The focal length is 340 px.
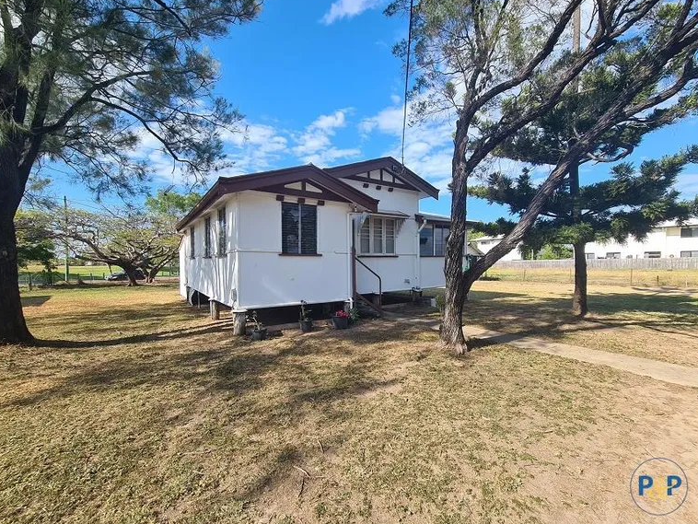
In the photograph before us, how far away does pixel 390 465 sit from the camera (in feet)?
9.05

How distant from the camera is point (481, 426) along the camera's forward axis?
3.42 m

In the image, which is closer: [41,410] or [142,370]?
[41,410]

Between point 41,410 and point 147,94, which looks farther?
point 147,94

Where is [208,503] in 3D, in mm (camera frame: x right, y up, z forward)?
(-961, -1649, 2316)

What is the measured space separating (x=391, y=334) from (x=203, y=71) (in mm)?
6948

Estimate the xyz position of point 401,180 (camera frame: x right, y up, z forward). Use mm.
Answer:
(1740, 2749, 11566)

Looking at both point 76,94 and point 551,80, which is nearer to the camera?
point 76,94

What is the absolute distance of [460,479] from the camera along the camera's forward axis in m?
2.61

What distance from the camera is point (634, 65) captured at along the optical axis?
7248 mm

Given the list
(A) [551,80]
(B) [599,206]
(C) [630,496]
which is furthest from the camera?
(B) [599,206]

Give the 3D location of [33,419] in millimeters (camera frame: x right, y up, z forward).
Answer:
(-3285, -1641, 3497)

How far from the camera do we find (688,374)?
4.98 metres

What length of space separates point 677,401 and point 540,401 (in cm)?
157

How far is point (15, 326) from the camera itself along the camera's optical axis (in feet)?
19.9

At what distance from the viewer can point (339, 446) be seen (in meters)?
3.05

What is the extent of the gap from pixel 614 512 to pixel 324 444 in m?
2.13

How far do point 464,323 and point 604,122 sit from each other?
508 cm

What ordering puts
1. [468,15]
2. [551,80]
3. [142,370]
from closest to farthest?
1. [142,370]
2. [468,15]
3. [551,80]

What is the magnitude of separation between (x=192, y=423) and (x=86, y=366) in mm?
3054

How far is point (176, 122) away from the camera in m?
7.77

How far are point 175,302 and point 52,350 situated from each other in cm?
840

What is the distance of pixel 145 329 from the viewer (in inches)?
324
